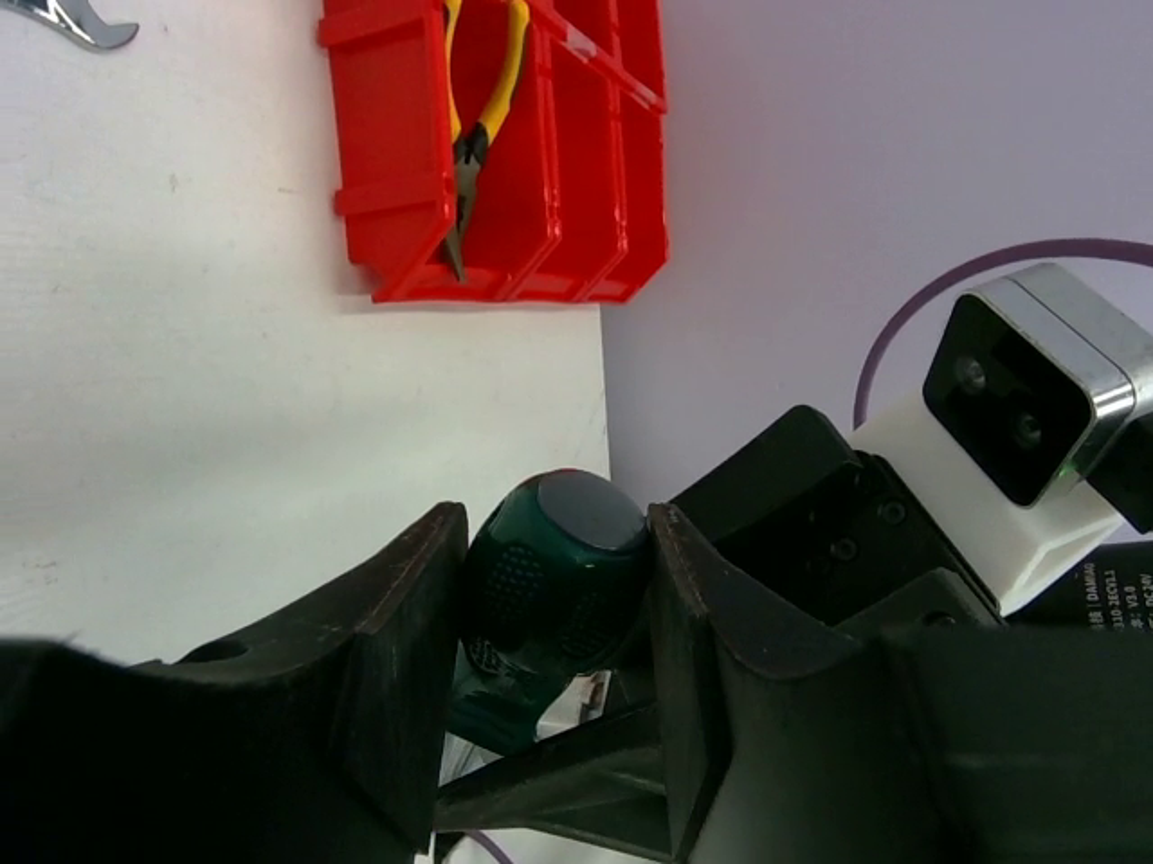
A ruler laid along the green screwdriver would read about 0.063 m.
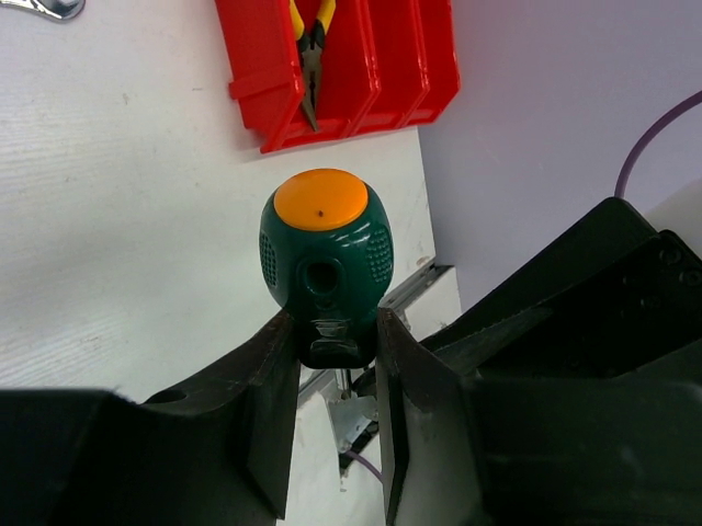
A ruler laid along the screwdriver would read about 0.051 m.
